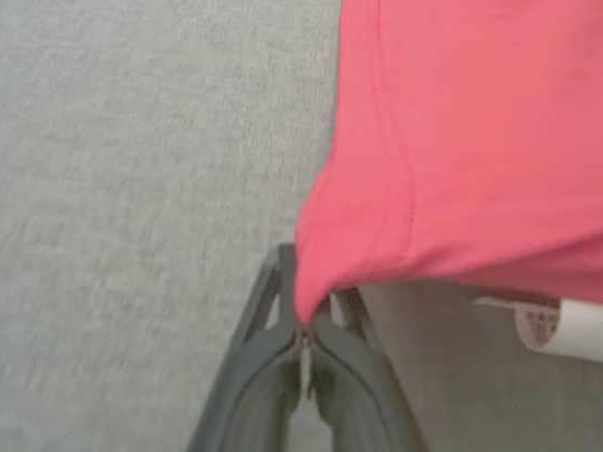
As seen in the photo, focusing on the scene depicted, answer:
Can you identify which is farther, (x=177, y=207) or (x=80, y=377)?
(x=177, y=207)

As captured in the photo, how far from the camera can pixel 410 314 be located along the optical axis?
0.147m

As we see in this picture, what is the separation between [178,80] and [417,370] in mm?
133

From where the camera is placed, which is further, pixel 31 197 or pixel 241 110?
pixel 241 110

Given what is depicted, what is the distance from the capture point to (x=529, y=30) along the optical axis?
0.220 metres

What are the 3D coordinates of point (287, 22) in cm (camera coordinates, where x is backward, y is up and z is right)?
(-23.0, 8.9, -0.6)

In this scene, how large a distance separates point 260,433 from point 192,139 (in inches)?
5.06

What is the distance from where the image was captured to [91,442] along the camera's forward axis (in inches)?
4.81

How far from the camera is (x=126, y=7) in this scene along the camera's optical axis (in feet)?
0.749

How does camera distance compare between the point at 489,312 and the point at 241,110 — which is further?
the point at 241,110

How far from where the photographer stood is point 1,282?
0.142 metres

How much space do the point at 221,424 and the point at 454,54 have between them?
0.582 feet

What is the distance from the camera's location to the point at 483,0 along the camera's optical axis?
0.241 m

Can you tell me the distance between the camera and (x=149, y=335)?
13.7 centimetres

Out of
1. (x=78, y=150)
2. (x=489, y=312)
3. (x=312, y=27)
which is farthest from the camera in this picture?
(x=312, y=27)

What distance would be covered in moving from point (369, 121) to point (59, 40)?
0.133 meters

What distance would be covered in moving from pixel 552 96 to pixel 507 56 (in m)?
0.028

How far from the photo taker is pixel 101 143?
174 mm

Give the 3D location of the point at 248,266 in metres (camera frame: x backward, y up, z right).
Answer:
(-0.151, -0.011, -0.015)

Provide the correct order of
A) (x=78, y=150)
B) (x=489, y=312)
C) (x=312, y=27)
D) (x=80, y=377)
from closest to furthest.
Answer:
(x=80, y=377)
(x=489, y=312)
(x=78, y=150)
(x=312, y=27)

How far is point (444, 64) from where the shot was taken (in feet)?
0.641

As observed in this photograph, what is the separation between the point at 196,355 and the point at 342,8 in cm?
16.6

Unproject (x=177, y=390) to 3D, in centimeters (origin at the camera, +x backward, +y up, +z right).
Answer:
(-13.0, -4.0, -3.0)
